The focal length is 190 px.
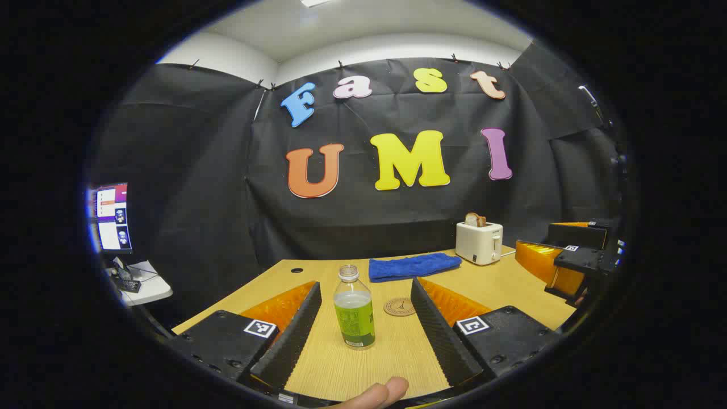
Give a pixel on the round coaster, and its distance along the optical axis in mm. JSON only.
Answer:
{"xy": [400, 307], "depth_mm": 352}

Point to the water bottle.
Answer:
(354,309)

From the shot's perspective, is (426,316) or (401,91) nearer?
(426,316)

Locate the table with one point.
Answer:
(341, 369)

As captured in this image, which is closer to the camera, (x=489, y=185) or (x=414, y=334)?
(x=414, y=334)

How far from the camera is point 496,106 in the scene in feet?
2.119

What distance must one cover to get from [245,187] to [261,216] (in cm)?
18.8

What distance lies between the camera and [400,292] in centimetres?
42.6

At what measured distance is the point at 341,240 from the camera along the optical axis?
759mm

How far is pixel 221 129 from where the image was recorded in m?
0.615

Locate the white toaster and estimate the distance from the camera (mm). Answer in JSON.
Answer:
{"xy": [479, 242], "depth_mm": 518}

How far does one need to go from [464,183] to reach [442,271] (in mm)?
443

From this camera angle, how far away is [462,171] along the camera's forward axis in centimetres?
70.5

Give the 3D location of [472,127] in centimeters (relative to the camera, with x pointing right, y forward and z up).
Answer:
(54.0, 70.1, 45.5)

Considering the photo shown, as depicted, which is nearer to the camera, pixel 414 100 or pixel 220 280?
pixel 220 280

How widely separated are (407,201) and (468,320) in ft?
2.238

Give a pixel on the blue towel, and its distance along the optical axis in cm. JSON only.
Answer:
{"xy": [414, 266], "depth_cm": 55.6}

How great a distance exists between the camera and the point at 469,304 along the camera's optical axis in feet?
0.290

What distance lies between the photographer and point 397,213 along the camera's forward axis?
2.393ft

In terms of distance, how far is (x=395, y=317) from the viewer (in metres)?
0.314

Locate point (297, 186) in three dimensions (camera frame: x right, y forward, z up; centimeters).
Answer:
(-29.8, 77.5, 11.3)

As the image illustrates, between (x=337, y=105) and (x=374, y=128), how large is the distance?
256 mm
